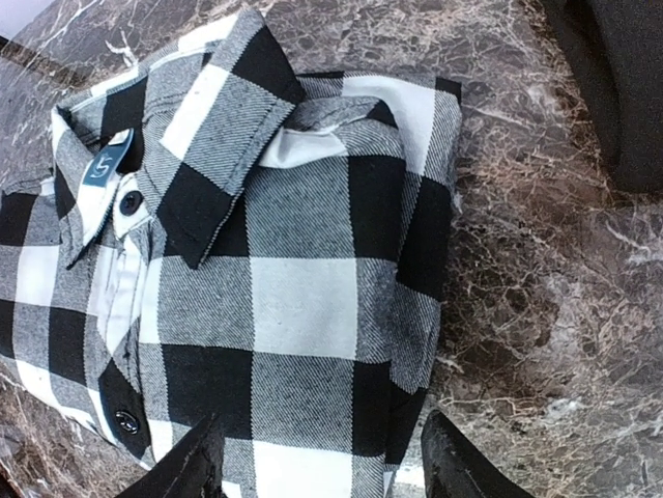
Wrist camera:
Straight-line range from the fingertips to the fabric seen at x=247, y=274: 2.3 inches.
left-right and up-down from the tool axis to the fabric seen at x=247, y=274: Left: 1.1 inches, then up: 1.0 inches.
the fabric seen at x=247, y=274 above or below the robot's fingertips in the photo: Above.
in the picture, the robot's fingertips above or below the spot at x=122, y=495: Above.
